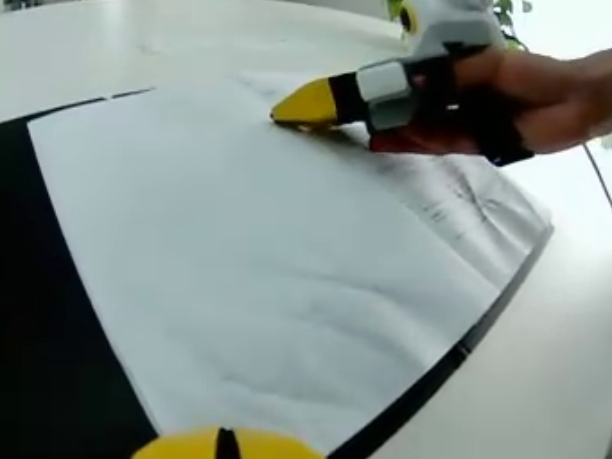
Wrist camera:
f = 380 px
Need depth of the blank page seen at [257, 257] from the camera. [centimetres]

17.8 cm

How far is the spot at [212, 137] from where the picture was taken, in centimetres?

25.3 cm

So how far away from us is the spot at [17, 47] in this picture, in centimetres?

37.3 cm

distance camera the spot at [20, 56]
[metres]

0.344 m

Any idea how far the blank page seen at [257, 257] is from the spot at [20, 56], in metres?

0.440 m

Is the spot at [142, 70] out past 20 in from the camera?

no

